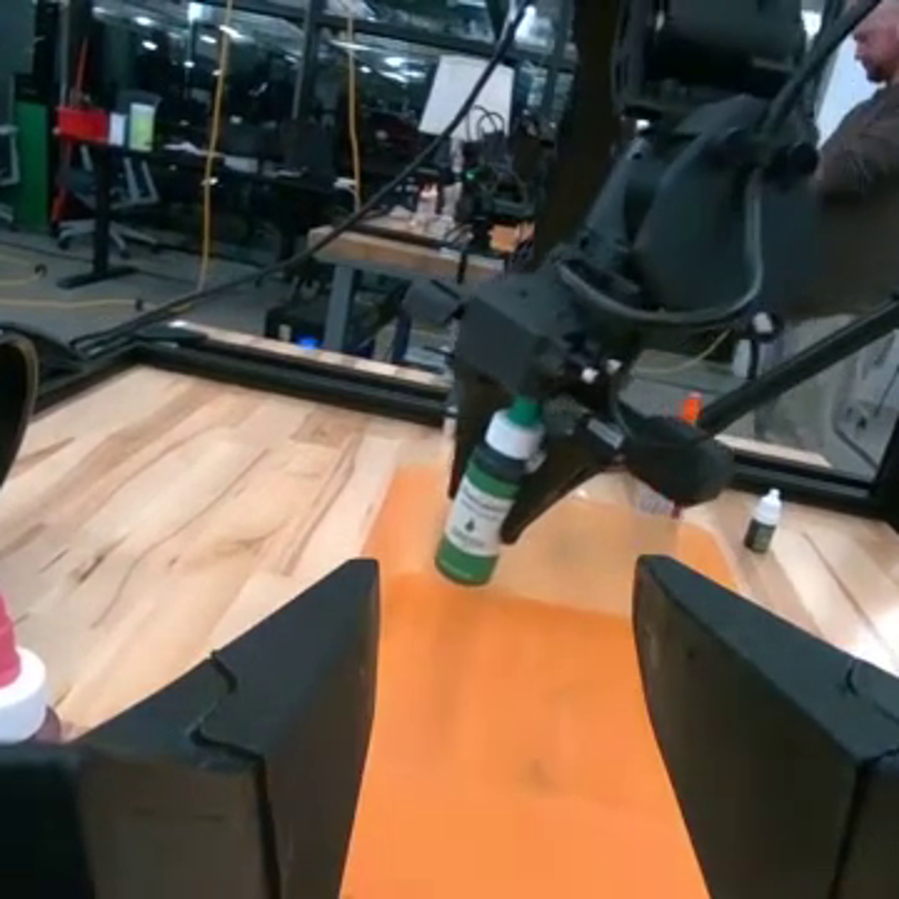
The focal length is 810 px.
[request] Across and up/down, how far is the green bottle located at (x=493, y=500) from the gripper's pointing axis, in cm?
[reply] Right by 1.6 centimetres and down by 10.8 centimetres.
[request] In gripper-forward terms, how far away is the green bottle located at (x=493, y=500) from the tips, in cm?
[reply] Approximately 28.9 centimetres.
